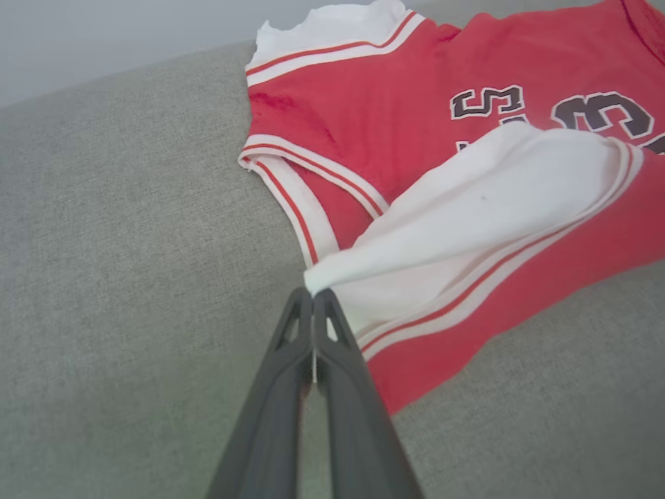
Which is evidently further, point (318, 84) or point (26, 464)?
point (318, 84)

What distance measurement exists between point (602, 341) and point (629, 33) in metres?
0.297

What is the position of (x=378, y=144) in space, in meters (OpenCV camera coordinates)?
(0.032, -0.073, 0.234)

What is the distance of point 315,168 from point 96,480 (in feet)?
0.696

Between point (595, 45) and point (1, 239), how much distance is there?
48.6 cm

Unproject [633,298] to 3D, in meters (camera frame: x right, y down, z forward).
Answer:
(0.182, 0.030, 0.206)

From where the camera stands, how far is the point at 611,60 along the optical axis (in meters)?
0.274

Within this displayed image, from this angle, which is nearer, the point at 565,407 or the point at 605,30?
the point at 565,407

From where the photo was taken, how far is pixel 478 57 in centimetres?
26.4

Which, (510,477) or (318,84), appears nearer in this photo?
(510,477)

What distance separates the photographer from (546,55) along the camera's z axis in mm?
271

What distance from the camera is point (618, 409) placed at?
0.188 meters

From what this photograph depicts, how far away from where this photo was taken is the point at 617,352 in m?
0.196

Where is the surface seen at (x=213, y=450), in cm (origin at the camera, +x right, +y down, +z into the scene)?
(-6.1, 10.3, 17.0)

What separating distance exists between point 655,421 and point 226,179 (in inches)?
11.60

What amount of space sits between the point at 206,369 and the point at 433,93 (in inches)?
9.52

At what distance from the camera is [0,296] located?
197mm

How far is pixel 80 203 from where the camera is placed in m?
0.223

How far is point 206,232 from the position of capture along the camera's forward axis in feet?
0.698

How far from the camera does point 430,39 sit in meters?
0.277

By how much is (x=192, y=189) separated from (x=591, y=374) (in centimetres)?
26.8
